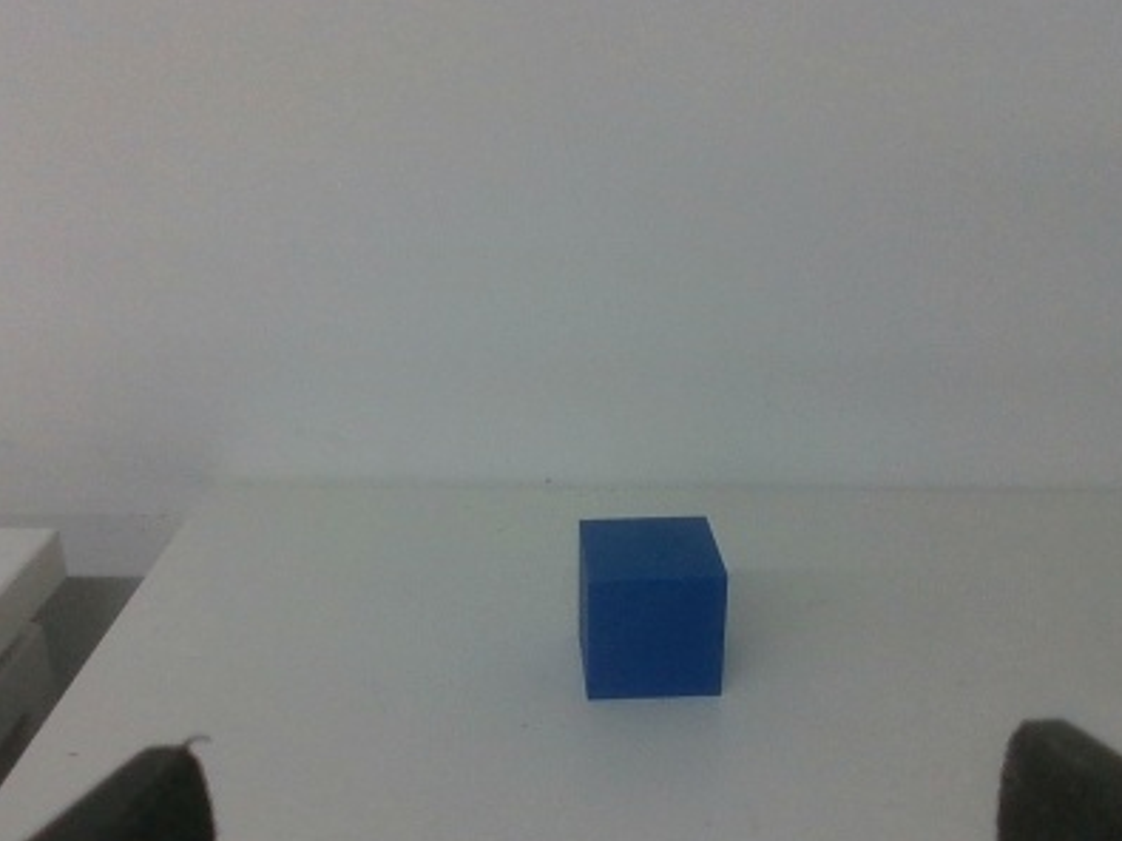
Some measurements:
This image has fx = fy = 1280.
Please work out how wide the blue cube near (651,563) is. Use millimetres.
51
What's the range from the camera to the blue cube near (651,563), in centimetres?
44.9
